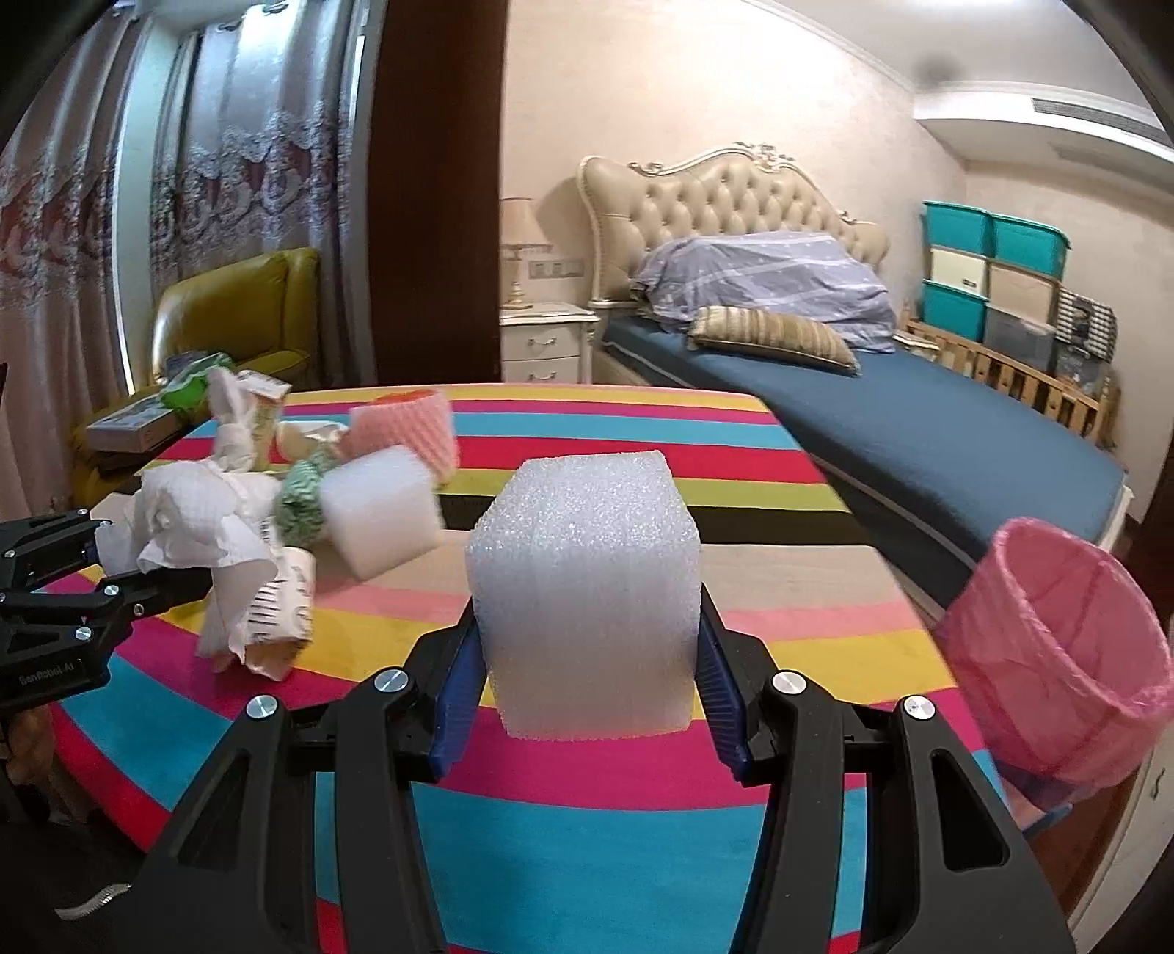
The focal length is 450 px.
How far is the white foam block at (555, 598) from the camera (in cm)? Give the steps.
Actual span ≈ 5.2 cm
Edge pixels: (472, 603), (701, 591)
Span in the image = √((701 - 472)² + (603 - 591)²) = 229 px
Distance from the camera = focal length × actual span / span in the image = 450 × 5.2 / 229 = 10.2 cm
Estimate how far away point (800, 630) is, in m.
0.213
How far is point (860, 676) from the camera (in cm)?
18.2
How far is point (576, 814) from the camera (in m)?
0.132
